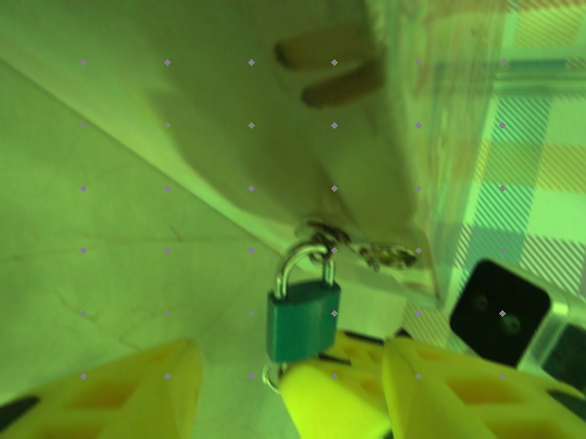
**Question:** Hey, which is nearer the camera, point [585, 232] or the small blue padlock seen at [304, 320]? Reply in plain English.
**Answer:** In this photo, of point [585, 232] and the small blue padlock seen at [304, 320], the one closer to the camera is the small blue padlock seen at [304, 320].

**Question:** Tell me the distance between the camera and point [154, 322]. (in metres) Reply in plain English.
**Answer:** The distance from the camera to point [154, 322] comes out to 0.131 m.

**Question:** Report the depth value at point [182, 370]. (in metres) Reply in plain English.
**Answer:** Point [182, 370] sits 0.078 m from the camera.

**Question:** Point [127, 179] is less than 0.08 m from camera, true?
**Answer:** no

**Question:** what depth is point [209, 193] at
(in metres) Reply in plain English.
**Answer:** From where the picture was taken, point [209, 193] is about 0.128 m away.

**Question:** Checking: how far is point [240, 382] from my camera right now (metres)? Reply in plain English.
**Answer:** The distance from the camera to point [240, 382] comes out to 0.191 m.

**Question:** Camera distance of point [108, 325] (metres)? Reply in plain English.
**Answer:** The camera sees point [108, 325] at a depth of 0.114 m.

